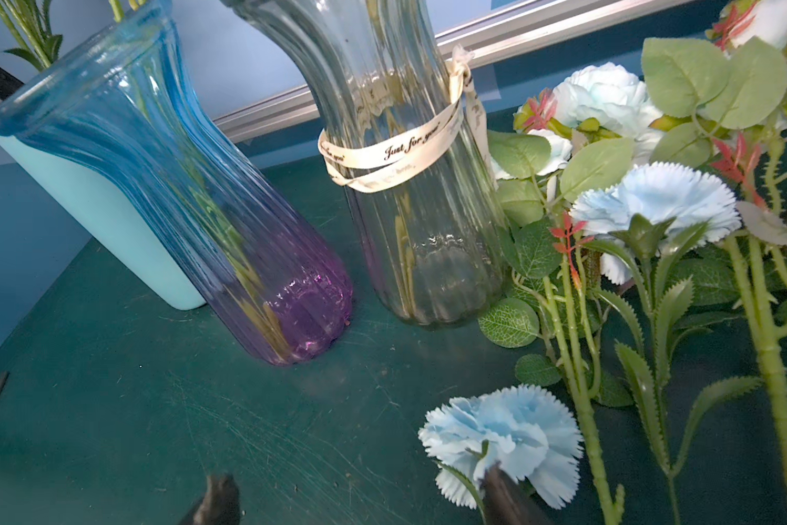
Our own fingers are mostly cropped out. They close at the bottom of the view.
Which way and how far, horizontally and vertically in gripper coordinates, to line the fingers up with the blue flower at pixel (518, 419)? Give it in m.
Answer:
Right by 0.076 metres, then down by 0.032 metres
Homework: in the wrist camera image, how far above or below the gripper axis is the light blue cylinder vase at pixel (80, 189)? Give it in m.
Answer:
Up by 0.033 metres
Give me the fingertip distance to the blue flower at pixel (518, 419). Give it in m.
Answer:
0.103 metres
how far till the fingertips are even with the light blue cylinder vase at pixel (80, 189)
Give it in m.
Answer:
0.239 metres
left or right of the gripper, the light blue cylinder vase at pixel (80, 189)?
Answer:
Left
